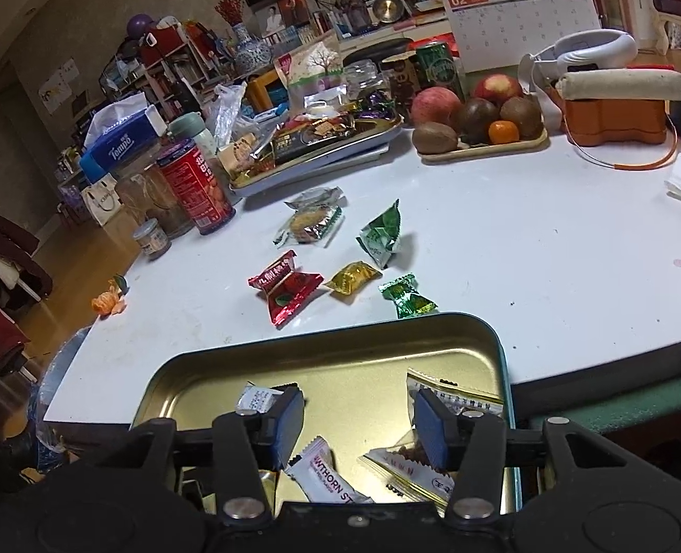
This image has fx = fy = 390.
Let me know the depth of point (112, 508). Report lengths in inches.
1.9 in
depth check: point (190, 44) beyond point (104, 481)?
Yes
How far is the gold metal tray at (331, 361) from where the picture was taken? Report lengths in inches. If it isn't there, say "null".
11.9 in
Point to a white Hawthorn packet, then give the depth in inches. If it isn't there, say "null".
(323, 474), 8.6 in
